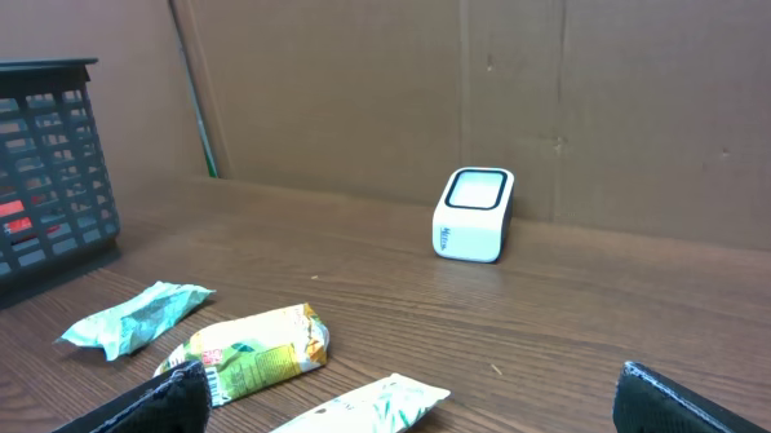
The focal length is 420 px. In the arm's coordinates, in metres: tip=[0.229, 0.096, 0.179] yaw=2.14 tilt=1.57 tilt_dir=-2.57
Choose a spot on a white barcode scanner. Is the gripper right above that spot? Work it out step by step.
White barcode scanner: pixel (472, 215)
Where the gripper would land: below the image
Error right in the image ≈ 0.067 m
Error up in the image ≈ 0.412 m
Image right, in the arm's axes = (cos(yaw), sin(yaw)) = (cos(2.14), sin(2.14)) = (-0.539, 0.842)
Image up, in the arm's axes = (-sin(yaw), cos(yaw)) = (-0.842, -0.539)
Move = error right * image right + error up * image up = 0.067 * (-0.539, 0.842) + 0.412 * (-0.842, -0.539) = (-0.383, -0.166) m
New position = tip + move = (0.229, 0.096) + (-0.383, -0.166) = (-0.154, -0.070) m
Length of the move = sqrt((-0.383)^2 + (-0.166)^2) = 0.417 m
Lined up (within 0.02 m)? 0.417 >= 0.02, so no
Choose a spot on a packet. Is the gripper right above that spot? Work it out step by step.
Packet: pixel (262, 348)
Where the gripper would land: below the image
Error right in the image ≈ -0.134 m
Error up in the image ≈ 0.203 m
Image right, in the arm's axes = (cos(yaw), sin(yaw)) = (cos(2.14), sin(2.14)) = (-0.539, 0.842)
Image up, in the arm's axes = (-sin(yaw), cos(yaw)) = (-0.842, -0.539)
Move = error right * image right + error up * image up = -0.134 * (-0.539, 0.842) + 0.203 * (-0.842, -0.539) = (-0.099, -0.222) m
New position = tip + move = (0.229, 0.096) + (-0.099, -0.222) = (0.130, -0.126) m
Length of the move = sqrt((-0.099)^2 + (-0.222)^2) = 0.243 m
Lined up (within 0.02 m)? 0.243 >= 0.02, so no
